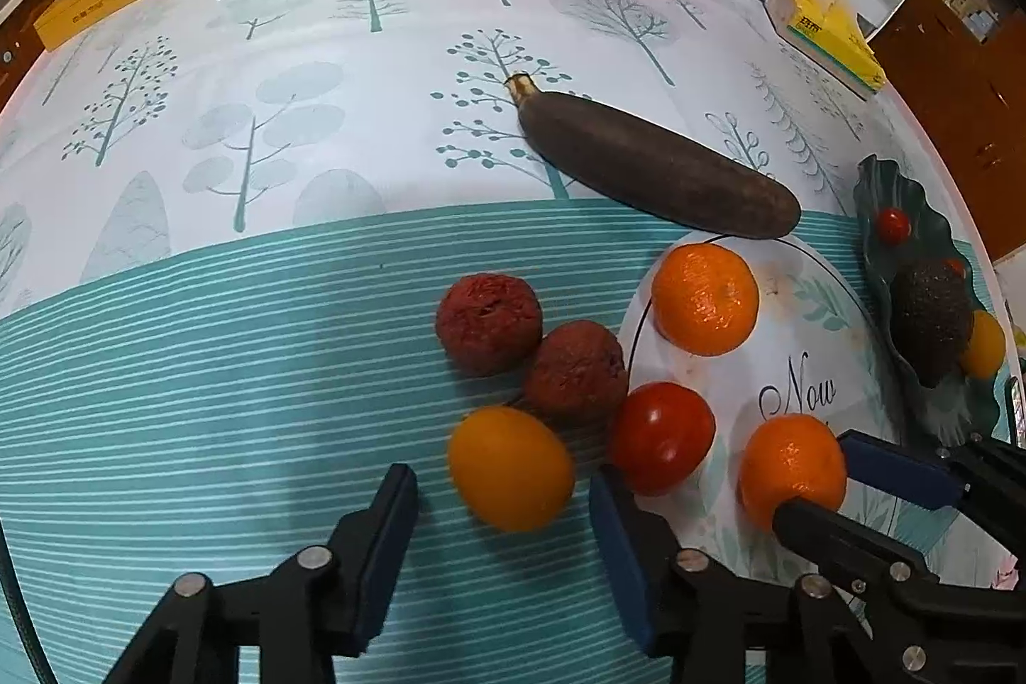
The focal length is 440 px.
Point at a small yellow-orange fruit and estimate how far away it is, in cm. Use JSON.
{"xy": [511, 466], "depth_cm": 10.5}
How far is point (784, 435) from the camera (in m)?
0.12
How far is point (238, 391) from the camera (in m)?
0.12
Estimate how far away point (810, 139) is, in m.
0.22
